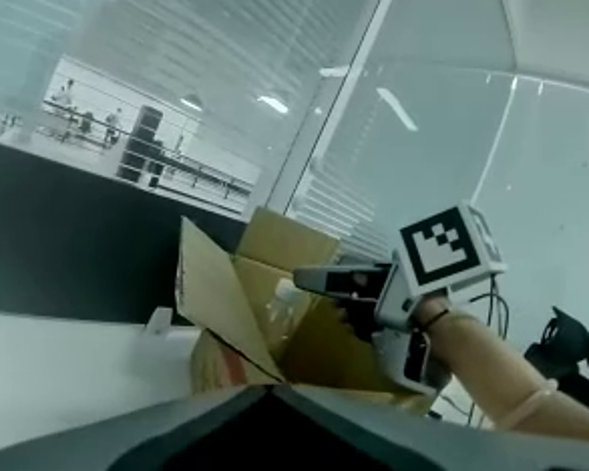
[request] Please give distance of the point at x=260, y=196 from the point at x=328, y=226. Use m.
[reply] 0.237 m
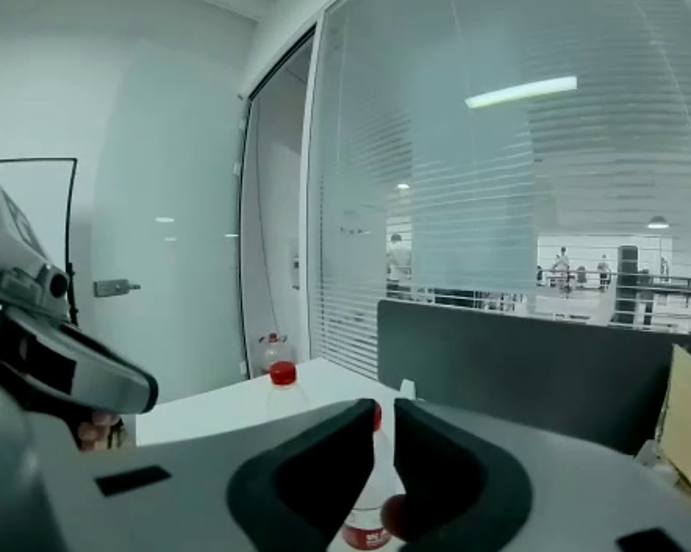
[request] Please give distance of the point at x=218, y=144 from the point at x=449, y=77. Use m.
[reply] 1.536 m
